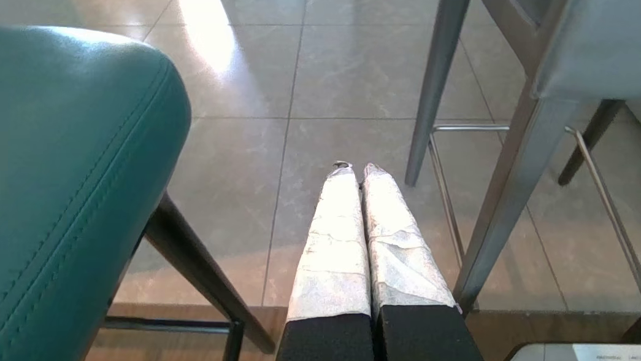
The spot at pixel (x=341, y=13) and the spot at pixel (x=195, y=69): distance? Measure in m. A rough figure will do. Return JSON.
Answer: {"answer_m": 0.7}
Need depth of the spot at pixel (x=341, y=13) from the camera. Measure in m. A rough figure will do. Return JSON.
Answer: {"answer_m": 1.7}
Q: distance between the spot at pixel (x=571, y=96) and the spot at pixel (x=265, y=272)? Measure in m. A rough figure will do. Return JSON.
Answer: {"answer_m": 0.7}
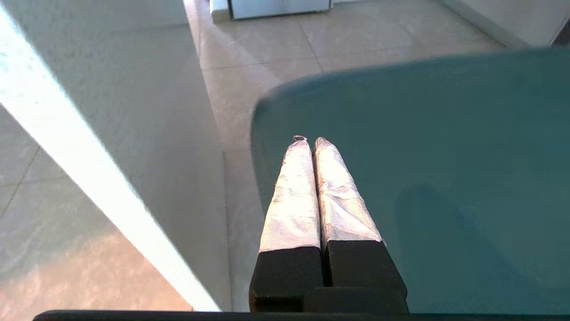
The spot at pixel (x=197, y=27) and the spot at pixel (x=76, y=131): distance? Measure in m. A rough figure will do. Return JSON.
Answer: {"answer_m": 1.9}
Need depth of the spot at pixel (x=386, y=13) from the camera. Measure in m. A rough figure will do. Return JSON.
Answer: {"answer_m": 2.0}
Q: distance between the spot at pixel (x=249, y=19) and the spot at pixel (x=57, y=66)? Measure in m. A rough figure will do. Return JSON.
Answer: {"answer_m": 2.0}
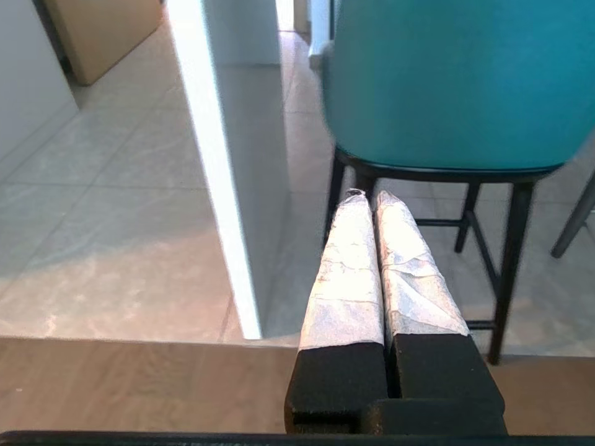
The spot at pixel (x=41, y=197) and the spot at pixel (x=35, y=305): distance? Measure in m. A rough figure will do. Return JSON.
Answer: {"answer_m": 0.5}
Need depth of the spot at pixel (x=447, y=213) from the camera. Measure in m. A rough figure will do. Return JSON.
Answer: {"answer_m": 1.3}
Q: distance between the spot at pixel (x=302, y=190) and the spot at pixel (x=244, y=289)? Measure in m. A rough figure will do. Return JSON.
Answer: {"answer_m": 0.7}
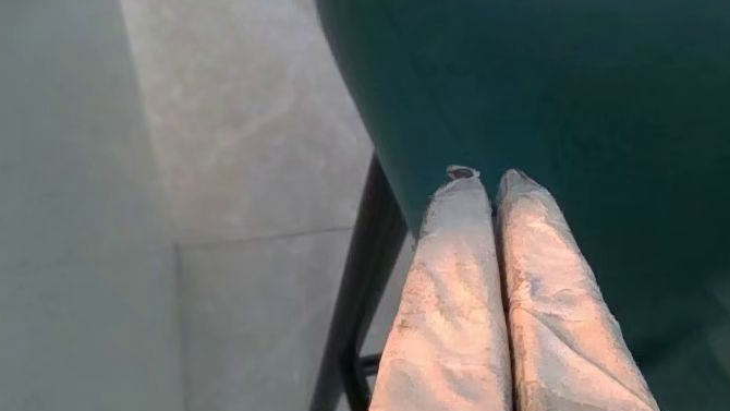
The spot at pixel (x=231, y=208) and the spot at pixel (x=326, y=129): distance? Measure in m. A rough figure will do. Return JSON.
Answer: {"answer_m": 0.2}
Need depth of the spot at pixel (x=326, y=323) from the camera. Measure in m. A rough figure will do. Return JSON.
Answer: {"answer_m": 0.9}
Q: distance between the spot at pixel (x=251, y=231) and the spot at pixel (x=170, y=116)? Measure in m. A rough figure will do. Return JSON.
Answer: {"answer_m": 0.3}
